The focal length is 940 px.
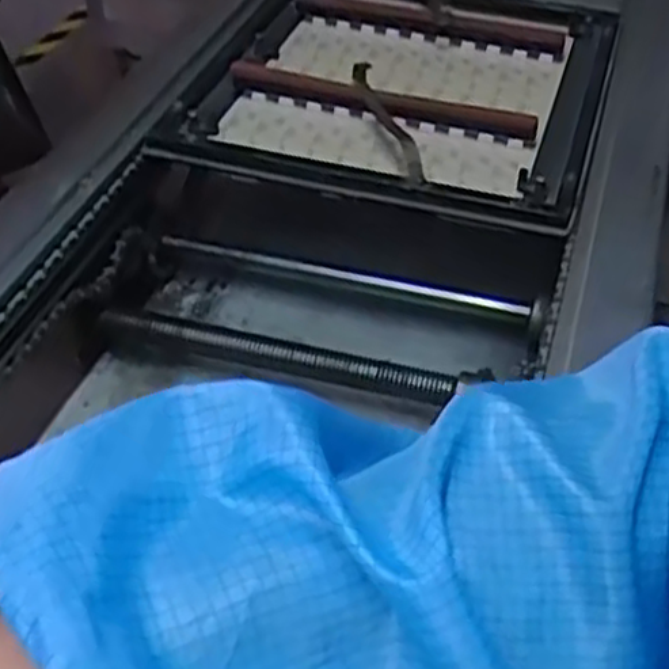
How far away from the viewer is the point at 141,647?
0.244 m

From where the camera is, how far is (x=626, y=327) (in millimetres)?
497

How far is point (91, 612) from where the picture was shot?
227mm

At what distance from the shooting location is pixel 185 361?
61.7cm

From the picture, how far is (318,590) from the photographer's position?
0.268m

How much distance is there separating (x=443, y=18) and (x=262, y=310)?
25.1 cm

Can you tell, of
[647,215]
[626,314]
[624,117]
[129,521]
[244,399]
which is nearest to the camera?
[129,521]

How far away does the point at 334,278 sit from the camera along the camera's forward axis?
647mm

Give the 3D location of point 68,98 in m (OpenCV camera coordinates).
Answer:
(-0.617, -0.546, 2.258)

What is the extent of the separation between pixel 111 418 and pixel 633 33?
621 mm

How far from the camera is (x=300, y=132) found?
2.055 feet

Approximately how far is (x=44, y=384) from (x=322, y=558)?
1.248 ft

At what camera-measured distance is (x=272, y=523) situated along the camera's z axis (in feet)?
0.911

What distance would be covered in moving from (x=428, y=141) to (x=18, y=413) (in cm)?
31.2

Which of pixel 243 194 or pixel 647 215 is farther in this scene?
pixel 243 194

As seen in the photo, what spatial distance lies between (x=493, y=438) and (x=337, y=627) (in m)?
0.079

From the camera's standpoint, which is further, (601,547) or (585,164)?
(585,164)

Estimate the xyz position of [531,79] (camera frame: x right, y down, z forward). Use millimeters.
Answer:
(144, -185, 696)

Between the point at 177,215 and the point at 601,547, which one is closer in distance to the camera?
the point at 601,547

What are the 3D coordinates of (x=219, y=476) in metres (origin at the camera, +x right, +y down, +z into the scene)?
(-0.035, 0.044, 0.288)

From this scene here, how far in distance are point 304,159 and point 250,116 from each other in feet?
0.241

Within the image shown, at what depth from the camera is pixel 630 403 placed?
31.7 cm

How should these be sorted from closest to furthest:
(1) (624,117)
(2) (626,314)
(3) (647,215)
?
(2) (626,314), (3) (647,215), (1) (624,117)
